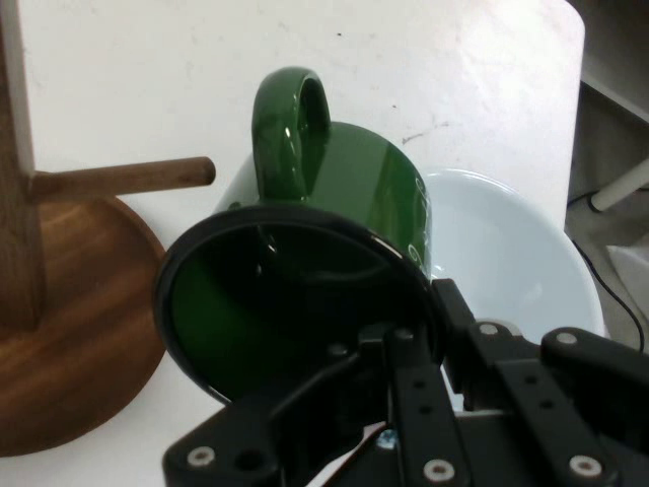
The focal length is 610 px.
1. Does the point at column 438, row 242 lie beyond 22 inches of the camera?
no
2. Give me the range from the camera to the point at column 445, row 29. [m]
Looks like 0.532 metres.
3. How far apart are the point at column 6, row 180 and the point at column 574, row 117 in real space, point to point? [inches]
Roughly 19.7 inches.
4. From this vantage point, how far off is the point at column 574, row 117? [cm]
55.5 centimetres.
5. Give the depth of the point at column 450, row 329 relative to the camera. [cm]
Maybe 16.0 centimetres.
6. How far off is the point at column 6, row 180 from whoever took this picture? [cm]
It's 17.8 centimetres away.
